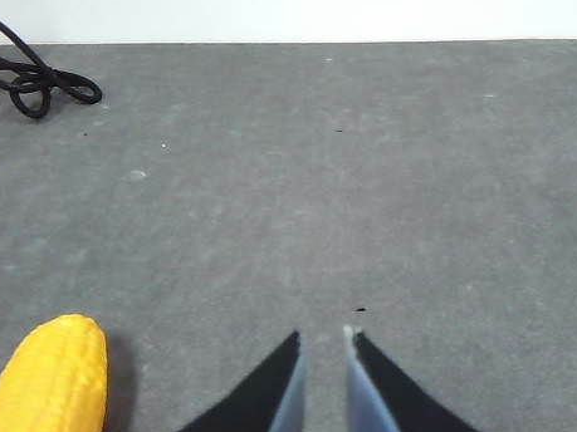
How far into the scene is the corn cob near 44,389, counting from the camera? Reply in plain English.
Approximately 21.9 centimeters.

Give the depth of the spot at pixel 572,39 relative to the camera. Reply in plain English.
Approximately 73.6 centimeters.

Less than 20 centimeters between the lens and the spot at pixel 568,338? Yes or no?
no

